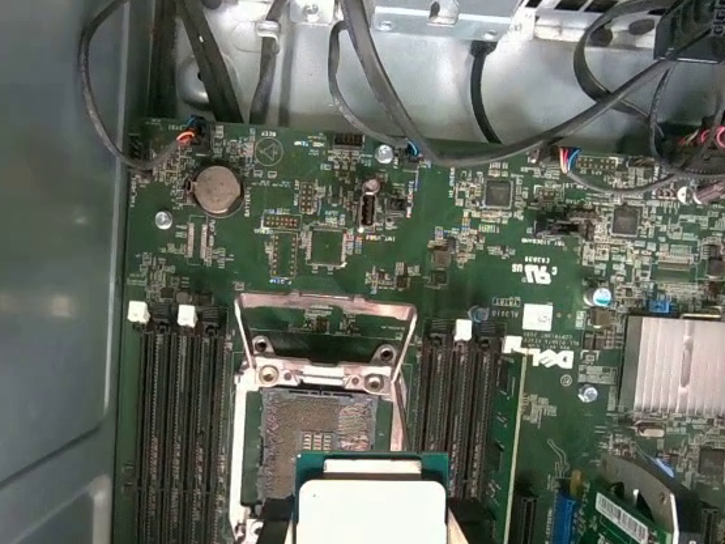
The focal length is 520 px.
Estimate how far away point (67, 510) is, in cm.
20.4
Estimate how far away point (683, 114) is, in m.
0.24
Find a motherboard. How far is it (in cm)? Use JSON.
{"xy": [336, 293], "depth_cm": 23.0}
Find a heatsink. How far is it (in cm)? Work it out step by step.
Pixel: (678, 369)
Edges: (675, 412), (683, 319)
Size in the image = √((683 - 675)² + (412 - 319)²) = 93 px
Real size ≈ 4.1 cm
Depth = focal length × real size / size in the image = 520 × 4.1 / 93 = 22.9 cm
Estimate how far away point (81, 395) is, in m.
0.20
